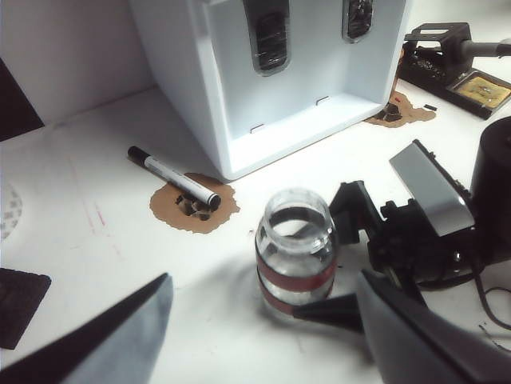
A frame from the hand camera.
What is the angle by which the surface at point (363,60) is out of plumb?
~3°
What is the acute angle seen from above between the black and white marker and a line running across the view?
~37°
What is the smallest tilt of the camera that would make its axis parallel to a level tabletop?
~52°
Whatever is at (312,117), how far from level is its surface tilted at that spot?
~3°
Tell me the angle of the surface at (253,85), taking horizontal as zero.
~85°
